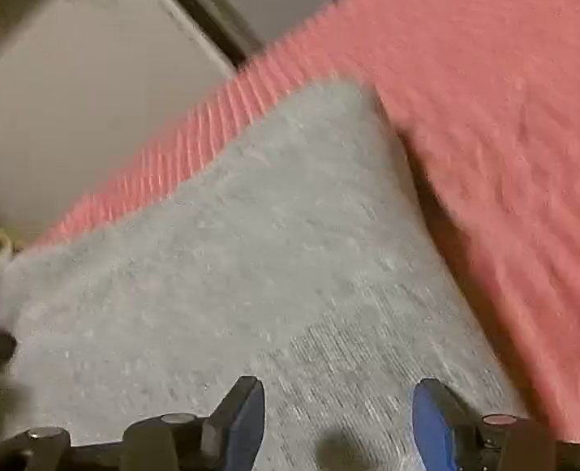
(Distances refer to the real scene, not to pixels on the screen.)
- range the point at (208,49) to the point at (48,10): 0.6 m
- range the point at (460,113) to the point at (466,235): 0.1 m
- range the point at (165,100) to the point at (51,99): 0.4 m
- sensor-to-point at (460,113) distance: 0.3 m
- range to the point at (48,10): 1.8 m
- greater camera distance (the point at (466,235), the point at (51,99)): The point at (51,99)
